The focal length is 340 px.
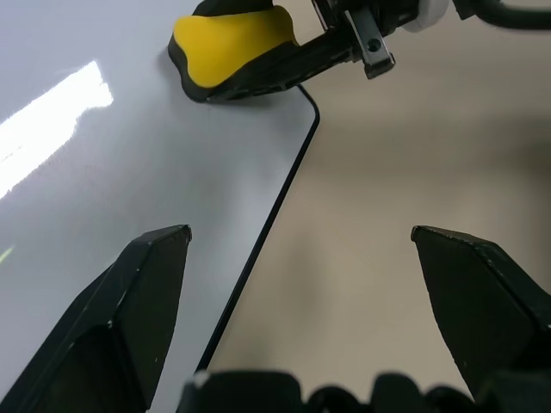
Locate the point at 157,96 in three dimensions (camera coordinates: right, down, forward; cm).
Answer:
(-6.1, -5.7, 17.3)

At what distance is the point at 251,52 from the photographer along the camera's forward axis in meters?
0.17

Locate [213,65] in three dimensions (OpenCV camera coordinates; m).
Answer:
(-0.031, -0.071, 0.169)

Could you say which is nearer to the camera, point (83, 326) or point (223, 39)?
point (83, 326)

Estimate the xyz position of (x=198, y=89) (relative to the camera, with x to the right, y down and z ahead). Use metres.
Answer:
(-0.040, -0.061, 0.175)

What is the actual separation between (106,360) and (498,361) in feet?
0.25

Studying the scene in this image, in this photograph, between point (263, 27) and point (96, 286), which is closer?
point (96, 286)

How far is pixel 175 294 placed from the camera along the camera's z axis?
0.09 m

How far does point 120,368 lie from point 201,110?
0.484 ft

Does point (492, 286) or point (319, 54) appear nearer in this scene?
point (492, 286)

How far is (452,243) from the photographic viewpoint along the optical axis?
8.4 centimetres

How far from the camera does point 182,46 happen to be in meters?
0.17

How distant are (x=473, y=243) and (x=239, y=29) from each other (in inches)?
5.89

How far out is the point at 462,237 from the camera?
84mm

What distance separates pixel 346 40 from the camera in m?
0.16

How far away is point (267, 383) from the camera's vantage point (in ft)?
0.18

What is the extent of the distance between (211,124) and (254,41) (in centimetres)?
4.8

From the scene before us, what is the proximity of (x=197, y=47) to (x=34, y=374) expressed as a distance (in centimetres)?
15.6

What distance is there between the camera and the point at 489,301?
0.07 m

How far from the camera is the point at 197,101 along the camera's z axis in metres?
0.18
